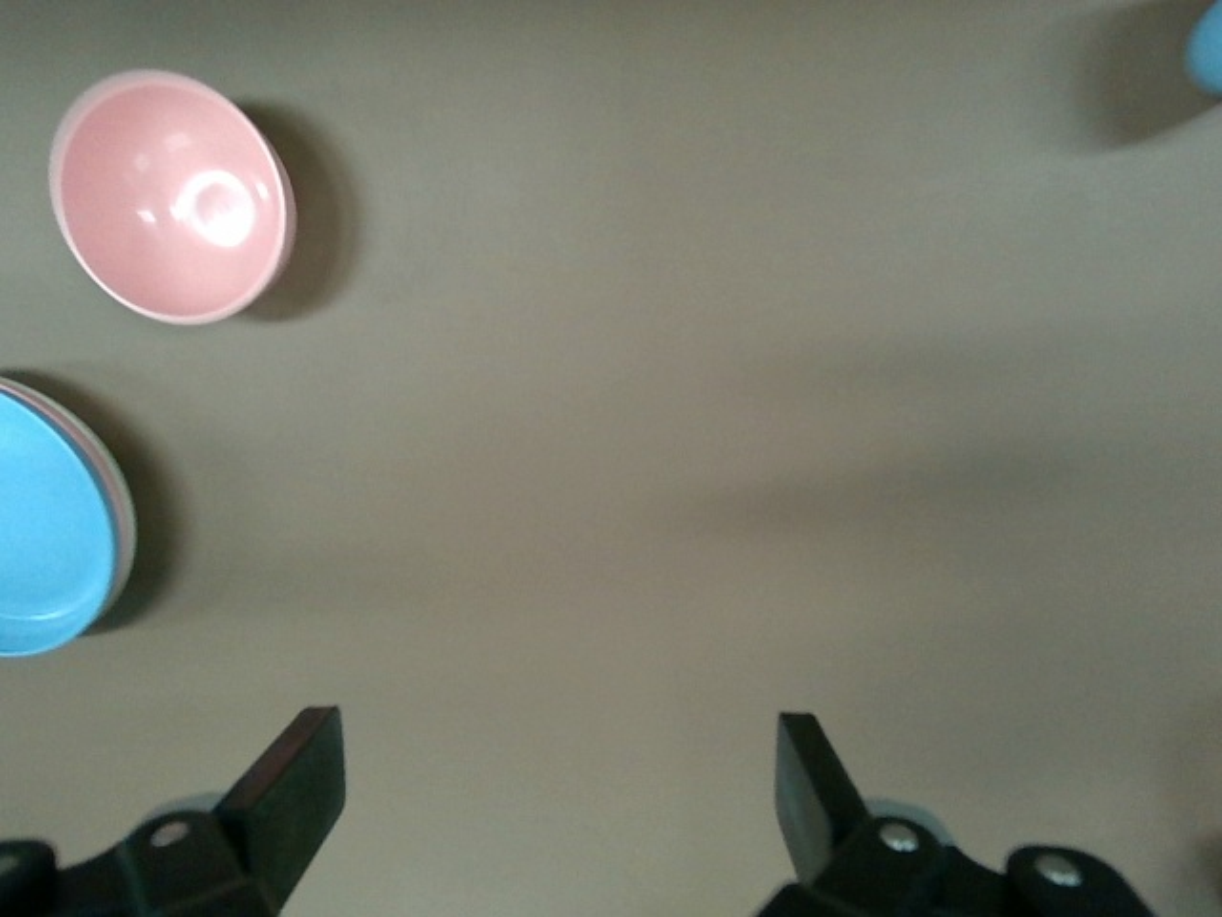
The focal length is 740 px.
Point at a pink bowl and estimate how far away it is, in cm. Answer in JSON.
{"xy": [172, 195], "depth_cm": 47.1}
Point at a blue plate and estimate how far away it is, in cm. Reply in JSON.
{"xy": [62, 564], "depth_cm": 51.6}
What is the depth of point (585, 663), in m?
0.554
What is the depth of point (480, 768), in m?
0.581
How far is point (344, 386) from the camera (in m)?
0.510
